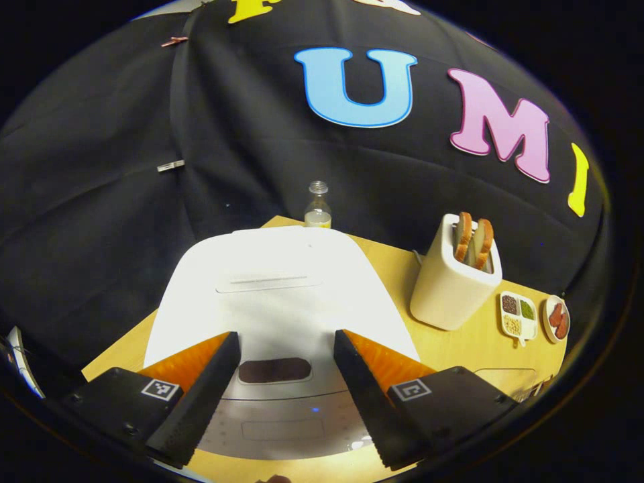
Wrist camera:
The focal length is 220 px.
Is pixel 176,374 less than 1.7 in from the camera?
no
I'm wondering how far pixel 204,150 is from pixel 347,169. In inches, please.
Approximately 19.7 in.
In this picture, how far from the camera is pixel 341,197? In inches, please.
Looks like 22.6 in.
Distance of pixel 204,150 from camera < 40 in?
yes
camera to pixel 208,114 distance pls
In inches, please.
About 21.0 in from the camera.
